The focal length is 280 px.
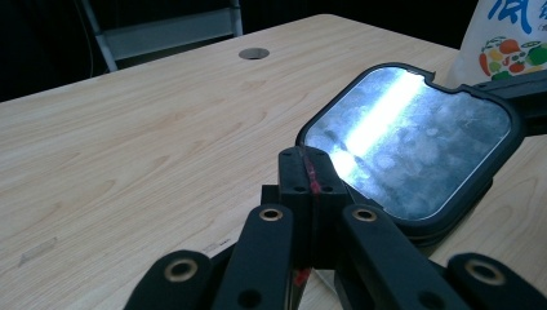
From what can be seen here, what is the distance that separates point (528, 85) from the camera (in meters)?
0.137

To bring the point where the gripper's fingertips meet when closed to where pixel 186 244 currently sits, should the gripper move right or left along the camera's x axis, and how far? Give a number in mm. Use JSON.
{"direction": "left", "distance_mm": 71}

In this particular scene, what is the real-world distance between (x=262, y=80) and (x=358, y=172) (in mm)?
291

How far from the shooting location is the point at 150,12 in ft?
4.653

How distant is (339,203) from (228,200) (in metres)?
0.158

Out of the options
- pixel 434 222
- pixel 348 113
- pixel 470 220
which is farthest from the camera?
pixel 470 220

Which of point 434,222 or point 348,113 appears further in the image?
point 348,113

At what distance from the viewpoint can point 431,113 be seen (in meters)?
0.131

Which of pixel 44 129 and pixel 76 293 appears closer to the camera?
pixel 76 293

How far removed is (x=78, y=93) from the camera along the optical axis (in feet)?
1.202

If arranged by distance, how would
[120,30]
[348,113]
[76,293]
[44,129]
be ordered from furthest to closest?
[120,30] → [44,129] → [76,293] → [348,113]

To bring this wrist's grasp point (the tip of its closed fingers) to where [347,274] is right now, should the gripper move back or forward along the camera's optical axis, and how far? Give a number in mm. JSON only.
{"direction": "back", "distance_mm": 41}

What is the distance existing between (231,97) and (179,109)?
6.3 cm

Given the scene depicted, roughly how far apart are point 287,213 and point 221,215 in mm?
154

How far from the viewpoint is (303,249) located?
8.1 cm

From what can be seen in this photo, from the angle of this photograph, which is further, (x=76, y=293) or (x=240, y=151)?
(x=240, y=151)

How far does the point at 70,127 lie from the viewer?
1.013ft

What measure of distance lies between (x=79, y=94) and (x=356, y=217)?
414 mm

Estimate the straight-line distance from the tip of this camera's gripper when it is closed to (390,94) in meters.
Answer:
0.062

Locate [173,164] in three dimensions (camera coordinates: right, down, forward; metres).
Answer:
(-0.093, 0.009, 0.259)

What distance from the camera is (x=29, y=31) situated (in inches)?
44.08

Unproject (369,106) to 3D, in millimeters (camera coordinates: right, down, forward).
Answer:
(46, -23, 134)

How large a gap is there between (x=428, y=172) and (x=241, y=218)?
0.447 feet

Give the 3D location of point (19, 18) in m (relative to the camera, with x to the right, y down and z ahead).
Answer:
(-0.992, -0.534, 1.091)

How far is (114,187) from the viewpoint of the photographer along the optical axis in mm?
239

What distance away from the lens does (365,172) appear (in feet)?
0.362

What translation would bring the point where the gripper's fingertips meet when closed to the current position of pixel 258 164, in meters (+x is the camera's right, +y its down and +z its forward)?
(-0.023, 0.001, 0.143)
